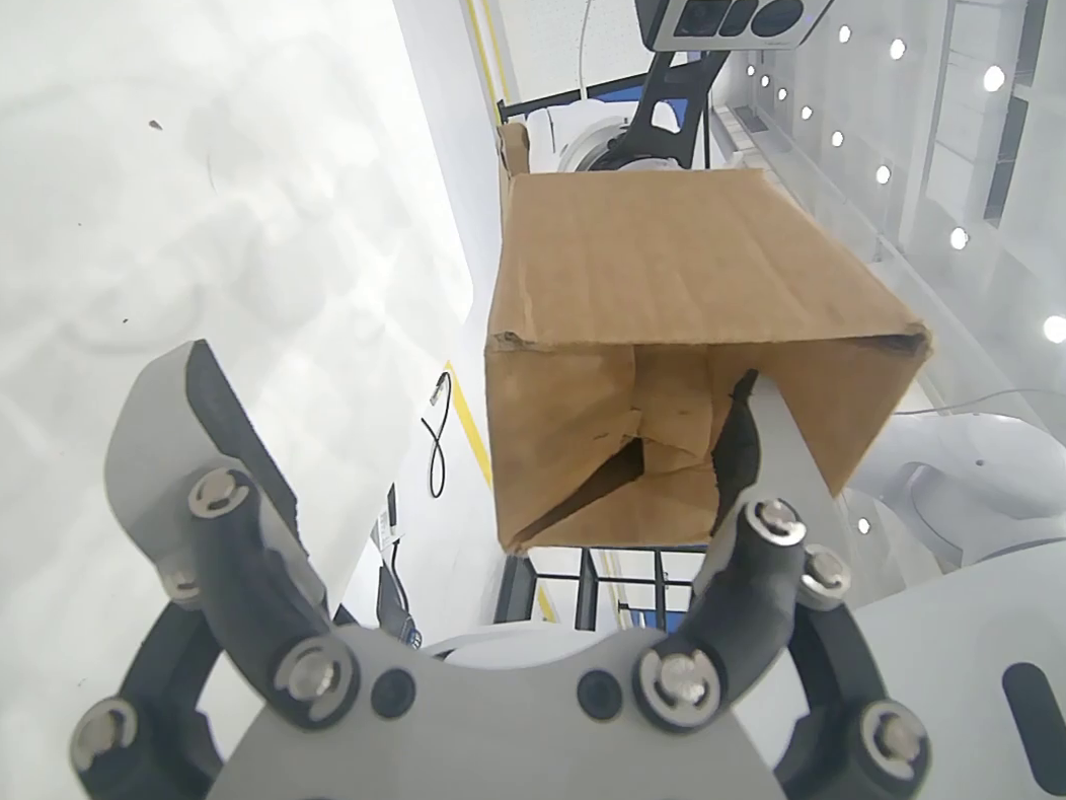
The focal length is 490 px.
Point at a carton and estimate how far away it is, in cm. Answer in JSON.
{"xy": [673, 263], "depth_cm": 11.4}
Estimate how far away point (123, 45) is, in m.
0.230
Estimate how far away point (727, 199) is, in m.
0.137
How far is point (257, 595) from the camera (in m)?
0.063
